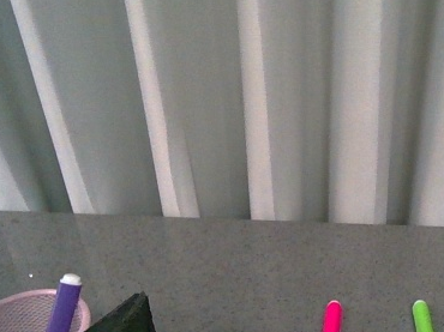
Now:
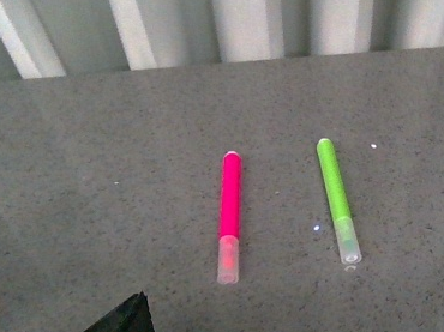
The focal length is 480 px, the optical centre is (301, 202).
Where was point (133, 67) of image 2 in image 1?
[254, 217]
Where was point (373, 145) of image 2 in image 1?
out of view
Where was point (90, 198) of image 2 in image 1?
[206, 324]
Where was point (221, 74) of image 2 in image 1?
[329, 232]
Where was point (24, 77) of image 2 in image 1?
[166, 215]
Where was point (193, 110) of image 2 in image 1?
[302, 260]
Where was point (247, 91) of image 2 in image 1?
[351, 249]
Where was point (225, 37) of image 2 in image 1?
[336, 201]
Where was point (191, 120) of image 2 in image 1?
[299, 268]
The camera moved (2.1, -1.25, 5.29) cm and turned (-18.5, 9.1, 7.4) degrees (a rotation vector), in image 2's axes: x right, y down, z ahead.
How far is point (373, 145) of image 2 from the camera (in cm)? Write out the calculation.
Match in image 1: out of view, so can't triangulate
Depth by eye ≈ 45.6 cm
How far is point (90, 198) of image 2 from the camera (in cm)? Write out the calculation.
Match in image 1: (206, 324)
Lens distortion: small
Corrected for the turn = (206, 324) rotated by (18.5, -9.1, -7.4) degrees = (135, 185)
Shift in x = 135 − 90 = 45 px
Pixels from centre = 135 − 301 = -166 px
Depth = (focal length × move right − pixels from centre × move ahead) ÷ shift = (480 × 2.1 − (-166) × 5.29) ÷ 45 = (1008 − (-878.14)) ÷ 45 = 1886.14 ÷ 45 = 41.9 cm
